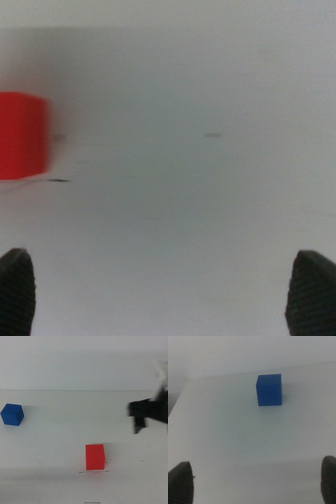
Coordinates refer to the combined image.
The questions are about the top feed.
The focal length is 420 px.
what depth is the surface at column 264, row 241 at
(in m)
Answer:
~0.293 m
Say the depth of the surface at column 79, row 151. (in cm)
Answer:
~29.3 cm
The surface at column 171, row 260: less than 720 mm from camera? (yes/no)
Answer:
yes
